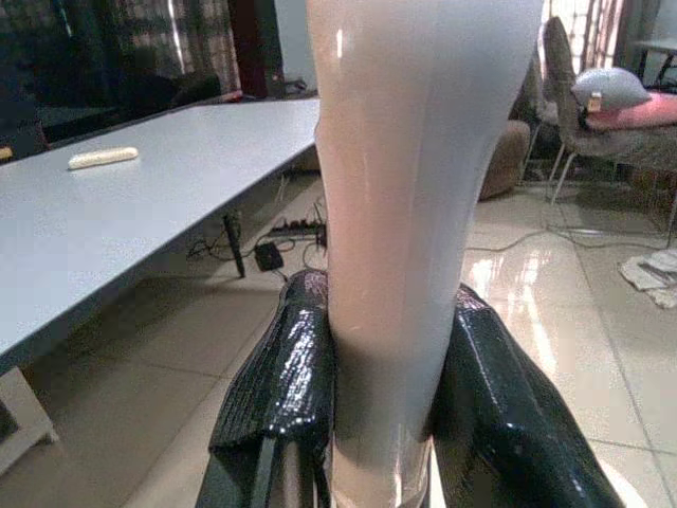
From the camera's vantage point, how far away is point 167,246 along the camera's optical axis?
446 millimetres

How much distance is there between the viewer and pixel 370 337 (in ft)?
0.212

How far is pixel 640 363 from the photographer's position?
1.040m

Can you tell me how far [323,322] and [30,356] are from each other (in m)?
0.351

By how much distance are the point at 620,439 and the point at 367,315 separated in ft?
3.458

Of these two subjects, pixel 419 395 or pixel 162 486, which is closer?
pixel 419 395

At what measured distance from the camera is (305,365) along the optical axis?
2.48 inches

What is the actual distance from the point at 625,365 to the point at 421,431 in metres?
1.188

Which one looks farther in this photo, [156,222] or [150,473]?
[150,473]

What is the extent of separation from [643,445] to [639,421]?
5.7 centimetres

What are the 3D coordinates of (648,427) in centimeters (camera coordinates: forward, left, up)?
(89.8, -63.0, -35.7)

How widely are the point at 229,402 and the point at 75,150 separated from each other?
1.068 meters

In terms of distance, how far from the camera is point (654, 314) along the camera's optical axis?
1.185 meters

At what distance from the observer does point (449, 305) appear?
65 millimetres

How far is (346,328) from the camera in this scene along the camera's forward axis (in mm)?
67

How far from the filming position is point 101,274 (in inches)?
15.47

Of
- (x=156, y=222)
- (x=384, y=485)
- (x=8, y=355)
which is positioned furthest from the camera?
(x=156, y=222)

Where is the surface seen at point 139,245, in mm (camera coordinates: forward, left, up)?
(444, 212, 10)

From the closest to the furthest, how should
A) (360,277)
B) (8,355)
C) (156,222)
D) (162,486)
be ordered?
1. (360,277)
2. (8,355)
3. (156,222)
4. (162,486)

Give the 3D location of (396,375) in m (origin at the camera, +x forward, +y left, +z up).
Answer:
(0.068, -0.008, -0.019)

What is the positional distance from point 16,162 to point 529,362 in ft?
3.600

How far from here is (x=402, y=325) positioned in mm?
63

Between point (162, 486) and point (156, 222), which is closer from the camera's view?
point (156, 222)
